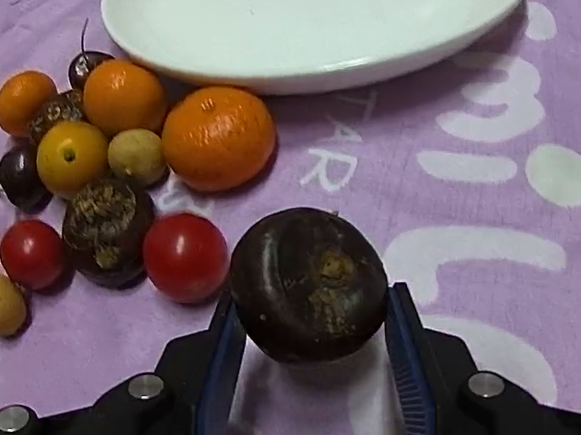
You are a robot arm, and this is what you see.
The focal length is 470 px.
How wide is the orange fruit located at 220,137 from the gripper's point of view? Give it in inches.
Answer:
approx. 1.7 inches
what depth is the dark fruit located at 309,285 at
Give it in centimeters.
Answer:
approx. 10.8 centimeters
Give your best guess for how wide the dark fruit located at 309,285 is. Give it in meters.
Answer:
approx. 0.037 meters
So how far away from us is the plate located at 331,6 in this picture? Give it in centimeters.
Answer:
approx. 25.1 centimeters
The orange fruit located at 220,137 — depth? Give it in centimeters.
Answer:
approx. 17.1 centimeters
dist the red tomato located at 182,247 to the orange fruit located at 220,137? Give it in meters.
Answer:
approx. 0.045 meters
